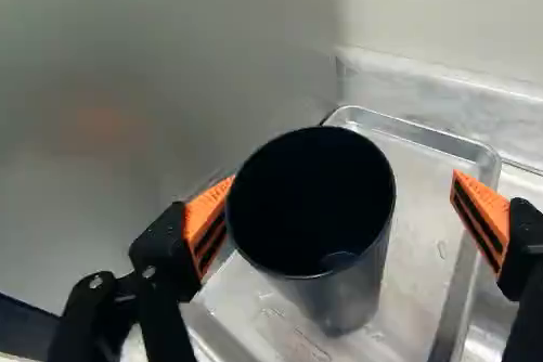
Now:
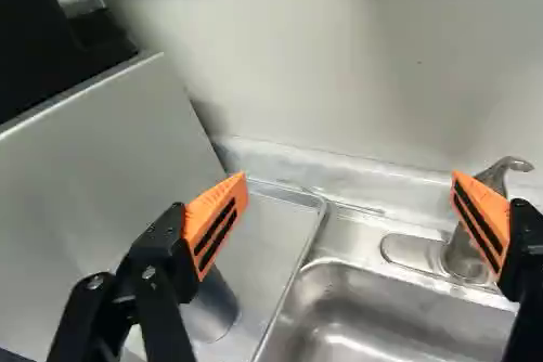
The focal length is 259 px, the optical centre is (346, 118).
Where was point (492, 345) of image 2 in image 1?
out of view
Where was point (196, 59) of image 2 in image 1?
out of view
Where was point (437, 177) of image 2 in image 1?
out of view
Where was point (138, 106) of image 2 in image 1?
out of view
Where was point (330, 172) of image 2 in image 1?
[510, 110]
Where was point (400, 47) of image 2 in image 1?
out of view
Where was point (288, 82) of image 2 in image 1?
out of view
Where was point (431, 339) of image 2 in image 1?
out of view
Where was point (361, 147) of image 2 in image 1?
out of view
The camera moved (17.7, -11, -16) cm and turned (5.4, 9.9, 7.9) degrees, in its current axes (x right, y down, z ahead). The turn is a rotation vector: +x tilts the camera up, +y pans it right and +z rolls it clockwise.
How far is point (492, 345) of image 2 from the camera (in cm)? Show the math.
In image 1: out of view, so can't triangulate
Depth ≈ 41.5 cm
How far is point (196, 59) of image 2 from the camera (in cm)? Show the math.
In image 1: out of view, so can't triangulate
Depth ≈ 47.8 cm
